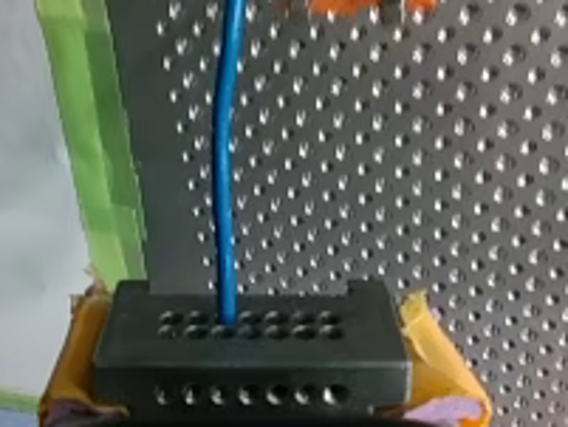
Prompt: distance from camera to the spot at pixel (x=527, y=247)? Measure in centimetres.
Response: Looks like 46 centimetres.

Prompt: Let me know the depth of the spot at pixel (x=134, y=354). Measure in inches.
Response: That's 4 inches.

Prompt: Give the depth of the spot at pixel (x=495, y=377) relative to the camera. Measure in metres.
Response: Around 0.53 metres.

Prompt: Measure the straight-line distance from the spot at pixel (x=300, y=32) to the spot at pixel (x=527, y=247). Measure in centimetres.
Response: 17 centimetres

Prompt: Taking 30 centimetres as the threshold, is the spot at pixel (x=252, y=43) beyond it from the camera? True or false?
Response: true

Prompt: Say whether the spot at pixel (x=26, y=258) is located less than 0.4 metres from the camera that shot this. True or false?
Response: false

